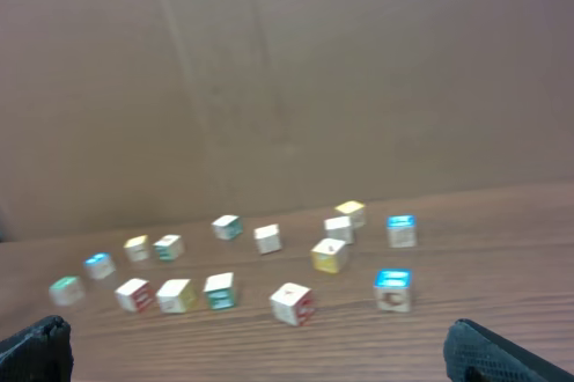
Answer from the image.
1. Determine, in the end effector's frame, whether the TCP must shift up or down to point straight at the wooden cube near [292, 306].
down
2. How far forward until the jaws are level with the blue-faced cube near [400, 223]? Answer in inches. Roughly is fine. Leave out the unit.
14
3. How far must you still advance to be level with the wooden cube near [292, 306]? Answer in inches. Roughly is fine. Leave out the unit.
9
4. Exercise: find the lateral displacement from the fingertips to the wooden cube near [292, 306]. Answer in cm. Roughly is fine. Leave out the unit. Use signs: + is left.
-2
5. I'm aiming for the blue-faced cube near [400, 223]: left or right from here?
right
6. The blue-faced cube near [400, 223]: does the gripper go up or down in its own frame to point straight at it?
down
